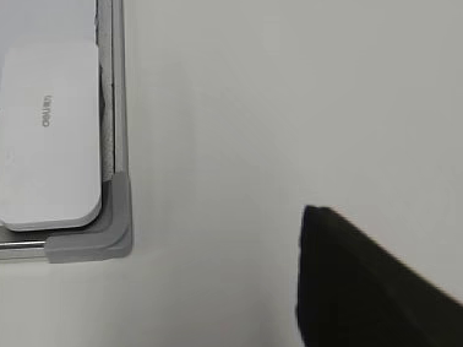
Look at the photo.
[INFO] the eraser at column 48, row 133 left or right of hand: left
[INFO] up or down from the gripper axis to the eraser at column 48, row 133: down
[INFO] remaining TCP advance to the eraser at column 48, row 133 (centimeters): 22.0
